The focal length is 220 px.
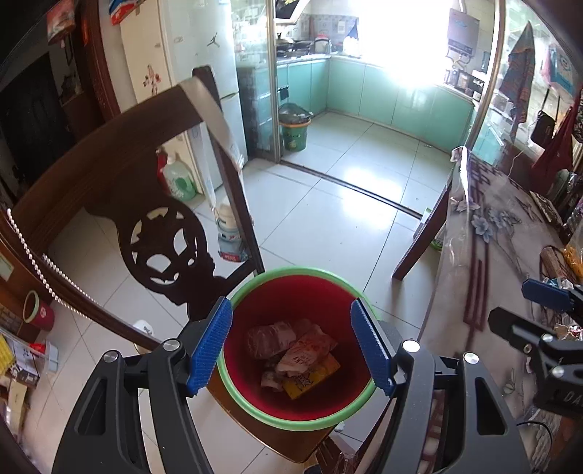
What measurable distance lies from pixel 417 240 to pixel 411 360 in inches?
36.36

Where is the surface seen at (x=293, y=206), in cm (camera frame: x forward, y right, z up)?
(140.2, 1.0, 24.7)

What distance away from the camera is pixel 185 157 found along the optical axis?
1.266 m

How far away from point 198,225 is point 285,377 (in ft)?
1.196

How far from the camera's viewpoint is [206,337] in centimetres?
8.2

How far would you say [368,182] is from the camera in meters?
1.547

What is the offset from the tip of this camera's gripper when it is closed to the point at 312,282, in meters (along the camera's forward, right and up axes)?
(0.230, 0.034, -0.025)

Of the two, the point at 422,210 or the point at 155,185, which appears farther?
the point at 422,210

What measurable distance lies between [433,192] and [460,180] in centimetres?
133.3

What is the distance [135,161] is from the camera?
254 millimetres

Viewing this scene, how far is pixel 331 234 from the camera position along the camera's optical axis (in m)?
1.258

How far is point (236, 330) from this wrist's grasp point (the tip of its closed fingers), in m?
0.253

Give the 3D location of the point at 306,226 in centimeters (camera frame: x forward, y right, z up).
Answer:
(130.1, 8.3, 11.3)

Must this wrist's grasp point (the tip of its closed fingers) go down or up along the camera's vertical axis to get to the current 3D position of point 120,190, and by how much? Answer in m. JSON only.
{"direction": "up", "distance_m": 0.116}

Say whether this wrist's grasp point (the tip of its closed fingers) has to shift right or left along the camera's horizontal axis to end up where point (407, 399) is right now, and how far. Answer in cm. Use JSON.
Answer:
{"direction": "right", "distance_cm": 3.4}

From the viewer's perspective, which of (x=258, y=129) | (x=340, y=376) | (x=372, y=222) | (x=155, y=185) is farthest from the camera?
(x=258, y=129)

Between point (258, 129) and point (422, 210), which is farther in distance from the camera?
point (258, 129)

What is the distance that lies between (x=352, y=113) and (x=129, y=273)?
2.781m

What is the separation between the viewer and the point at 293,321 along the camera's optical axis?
1.480ft

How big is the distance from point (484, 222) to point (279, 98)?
1.870 metres

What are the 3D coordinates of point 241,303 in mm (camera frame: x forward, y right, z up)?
(331, -78, -88)

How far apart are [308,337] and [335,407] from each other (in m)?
0.192

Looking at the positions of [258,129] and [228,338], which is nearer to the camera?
[228,338]

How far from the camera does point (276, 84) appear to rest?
120.1cm

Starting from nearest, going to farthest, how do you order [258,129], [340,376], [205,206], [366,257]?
1. [340,376]
2. [366,257]
3. [205,206]
4. [258,129]

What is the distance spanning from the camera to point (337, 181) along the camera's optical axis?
1.555 meters

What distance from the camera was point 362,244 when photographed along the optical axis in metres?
1.213
